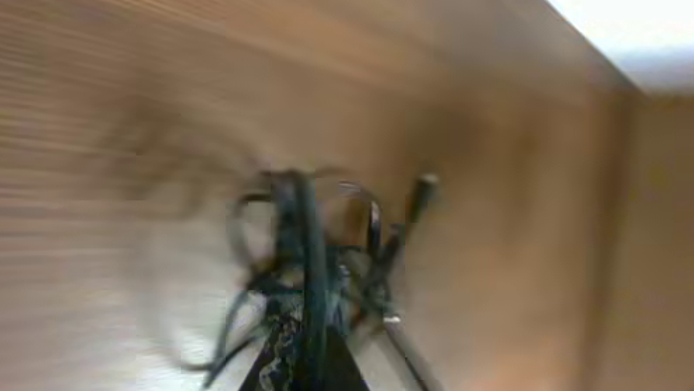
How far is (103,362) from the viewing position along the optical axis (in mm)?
198

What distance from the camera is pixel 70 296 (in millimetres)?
184

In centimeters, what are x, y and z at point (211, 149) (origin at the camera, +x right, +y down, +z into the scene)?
(-6.9, -2.3, 22.6)

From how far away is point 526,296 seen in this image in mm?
593

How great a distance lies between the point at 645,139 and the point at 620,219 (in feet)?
0.532

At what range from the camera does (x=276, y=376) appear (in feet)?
0.224

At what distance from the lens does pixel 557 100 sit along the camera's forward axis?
586 millimetres

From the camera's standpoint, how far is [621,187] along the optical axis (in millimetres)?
919

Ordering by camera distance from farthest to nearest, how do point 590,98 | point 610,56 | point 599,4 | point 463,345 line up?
point 610,56, point 590,98, point 599,4, point 463,345

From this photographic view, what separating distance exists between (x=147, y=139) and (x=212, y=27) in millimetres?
64

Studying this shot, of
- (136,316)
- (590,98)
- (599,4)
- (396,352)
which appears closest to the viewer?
(136,316)

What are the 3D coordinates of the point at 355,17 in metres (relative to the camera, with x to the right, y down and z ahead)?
(0.005, -0.115, 0.291)

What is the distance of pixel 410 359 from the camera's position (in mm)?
398

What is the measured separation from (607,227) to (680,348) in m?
0.261

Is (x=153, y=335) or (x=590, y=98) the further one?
(x=590, y=98)

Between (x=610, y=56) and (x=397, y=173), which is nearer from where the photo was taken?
(x=397, y=173)

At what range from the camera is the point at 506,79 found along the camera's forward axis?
0.470m

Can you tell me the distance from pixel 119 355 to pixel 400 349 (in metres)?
0.240

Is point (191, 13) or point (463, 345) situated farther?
point (463, 345)

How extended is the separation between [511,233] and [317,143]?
32.8 centimetres

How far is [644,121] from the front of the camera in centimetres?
91.8

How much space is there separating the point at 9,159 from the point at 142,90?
0.195ft

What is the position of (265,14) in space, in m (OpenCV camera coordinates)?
(-0.044, -0.097, 0.239)
